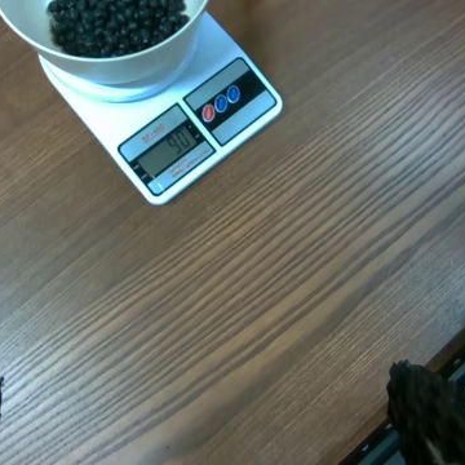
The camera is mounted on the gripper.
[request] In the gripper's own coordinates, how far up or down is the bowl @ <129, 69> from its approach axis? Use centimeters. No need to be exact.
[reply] Move 5cm up.
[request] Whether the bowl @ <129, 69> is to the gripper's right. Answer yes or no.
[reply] No.
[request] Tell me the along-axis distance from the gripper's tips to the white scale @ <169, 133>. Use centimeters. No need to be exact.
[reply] 29cm.
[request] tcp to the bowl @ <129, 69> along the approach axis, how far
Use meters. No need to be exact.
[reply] The bowl @ <129, 69>: 0.25m.
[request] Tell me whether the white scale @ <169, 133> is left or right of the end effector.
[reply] From what I can see, left.
